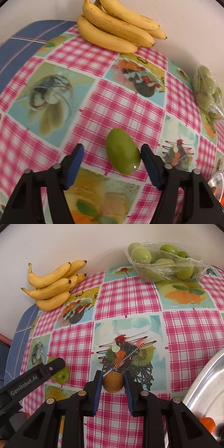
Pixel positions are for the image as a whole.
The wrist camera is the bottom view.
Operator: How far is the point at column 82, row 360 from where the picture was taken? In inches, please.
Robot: approx. 6.9 inches
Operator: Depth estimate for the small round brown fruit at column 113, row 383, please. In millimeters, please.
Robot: approx. 107 millimeters
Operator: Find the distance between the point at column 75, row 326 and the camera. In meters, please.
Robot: approx. 0.217 meters
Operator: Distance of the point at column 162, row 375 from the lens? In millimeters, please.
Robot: approx. 123 millimeters
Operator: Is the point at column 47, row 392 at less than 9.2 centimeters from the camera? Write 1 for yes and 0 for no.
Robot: 0
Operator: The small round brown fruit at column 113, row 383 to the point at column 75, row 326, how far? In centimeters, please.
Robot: approx. 15.4 centimeters
